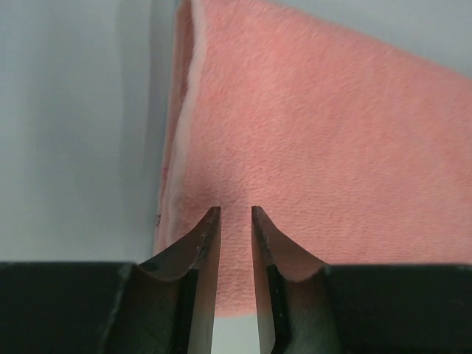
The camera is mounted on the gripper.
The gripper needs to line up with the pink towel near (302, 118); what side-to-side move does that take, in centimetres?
Right by 4.2 centimetres
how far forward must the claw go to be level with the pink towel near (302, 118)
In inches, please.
2.3 inches
